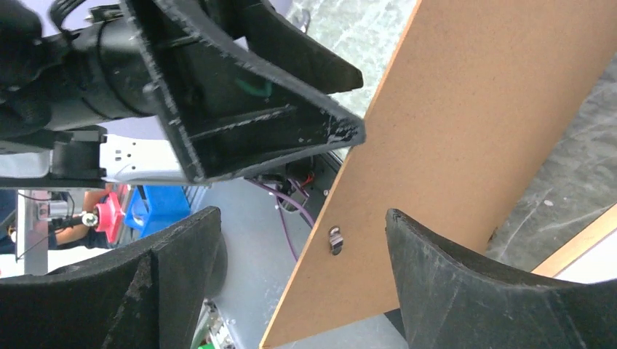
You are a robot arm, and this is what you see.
Which one is less deep in the scene, the small metal clip at (x=335, y=240) or point (x=140, y=189)? Answer in a sentence. -> Of the small metal clip at (x=335, y=240) and point (x=140, y=189), nearest the camera position is the small metal clip at (x=335, y=240).
Estimate how far from the lens the board at (x=451, y=145) is. Answer in a sentence. -> In camera coordinates, the board at (x=451, y=145) has a depth of 209 mm.
Measure how far point (x=324, y=31) and the board at (x=451, y=145) are from each other. Answer in a sentence. -> A straight line from point (x=324, y=31) to the board at (x=451, y=145) would be 465 mm long.
So how far away from us is point (x=239, y=107) in this picture? Answer in a sentence. -> The range from the camera to point (x=239, y=107) is 146 mm.
What is the distance between the camera and point (x=514, y=114)? Answer in a sentence. -> In camera coordinates, point (x=514, y=114) has a depth of 243 mm.
Estimate the distance between the camera and point (x=447, y=206). Answer in a sentence. -> The range from the camera to point (x=447, y=206) is 252 mm.
What depth would a depth sensor at the camera report for point (x=583, y=244)? Answer in a sentence. -> The camera is separated from point (x=583, y=244) by 311 mm.
